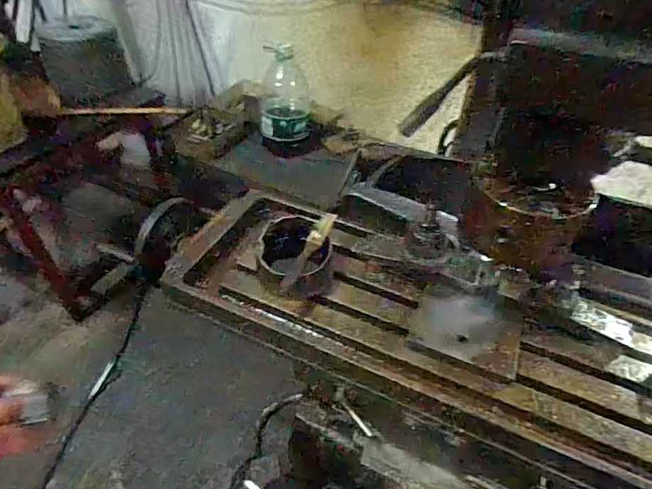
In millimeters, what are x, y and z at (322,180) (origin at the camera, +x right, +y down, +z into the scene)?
(-13, -249, 1675)

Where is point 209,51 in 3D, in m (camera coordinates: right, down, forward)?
(-0.537, -0.892, 2.009)

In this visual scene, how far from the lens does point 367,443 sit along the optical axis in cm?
61.7

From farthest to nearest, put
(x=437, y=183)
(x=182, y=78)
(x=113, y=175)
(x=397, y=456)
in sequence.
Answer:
(x=182, y=78)
(x=113, y=175)
(x=437, y=183)
(x=397, y=456)

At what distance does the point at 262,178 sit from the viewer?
168.2 centimetres

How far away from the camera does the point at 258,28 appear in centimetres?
189.5

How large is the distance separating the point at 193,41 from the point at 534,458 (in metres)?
2.073

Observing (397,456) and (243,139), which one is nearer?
(397,456)

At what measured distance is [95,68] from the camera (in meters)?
1.468

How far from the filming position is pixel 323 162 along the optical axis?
1.662 meters

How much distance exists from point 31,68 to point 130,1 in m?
0.732

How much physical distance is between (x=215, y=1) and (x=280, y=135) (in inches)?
31.19

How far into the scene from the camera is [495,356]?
20.37 inches

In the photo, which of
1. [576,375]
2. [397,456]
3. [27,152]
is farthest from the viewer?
[27,152]

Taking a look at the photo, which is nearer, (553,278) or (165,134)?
(553,278)

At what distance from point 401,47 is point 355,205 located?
3.694 ft

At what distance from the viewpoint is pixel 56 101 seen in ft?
4.580

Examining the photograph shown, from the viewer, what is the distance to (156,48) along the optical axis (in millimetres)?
1976

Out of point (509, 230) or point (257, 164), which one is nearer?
point (509, 230)

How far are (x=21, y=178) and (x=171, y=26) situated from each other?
3.299 feet

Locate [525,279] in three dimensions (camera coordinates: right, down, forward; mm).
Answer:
(256, 45, 546)

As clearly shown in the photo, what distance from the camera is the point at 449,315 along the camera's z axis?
0.568m

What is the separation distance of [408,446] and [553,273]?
0.308 m
